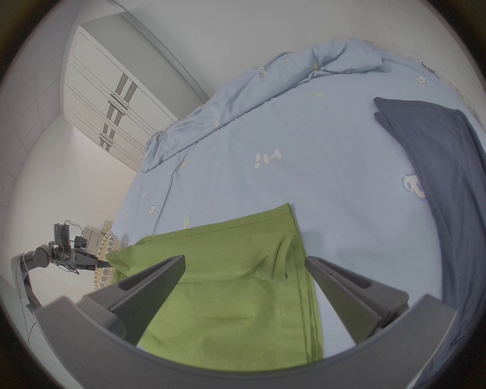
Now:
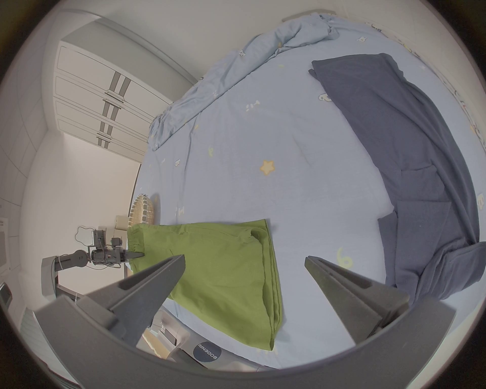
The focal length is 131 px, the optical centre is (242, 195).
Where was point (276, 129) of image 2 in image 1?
[312, 243]
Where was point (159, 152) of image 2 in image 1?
[145, 178]
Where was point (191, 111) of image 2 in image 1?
[186, 138]
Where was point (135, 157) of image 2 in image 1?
[133, 167]
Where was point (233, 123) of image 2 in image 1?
[228, 184]
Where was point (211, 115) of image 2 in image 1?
[204, 154]
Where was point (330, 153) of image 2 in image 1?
out of view
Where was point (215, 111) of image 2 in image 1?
[211, 148]
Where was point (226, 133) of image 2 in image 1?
[213, 201]
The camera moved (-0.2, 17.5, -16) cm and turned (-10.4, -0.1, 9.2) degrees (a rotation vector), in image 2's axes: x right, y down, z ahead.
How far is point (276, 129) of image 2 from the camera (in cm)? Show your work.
Match in image 1: (312, 243)
Lens distortion: too large to triangulate
Estimated depth ≈ 29.2 cm
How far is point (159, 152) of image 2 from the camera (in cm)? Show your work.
Match in image 1: (145, 178)
Lens distortion: too large to triangulate
Estimated depth ≈ 81.0 cm
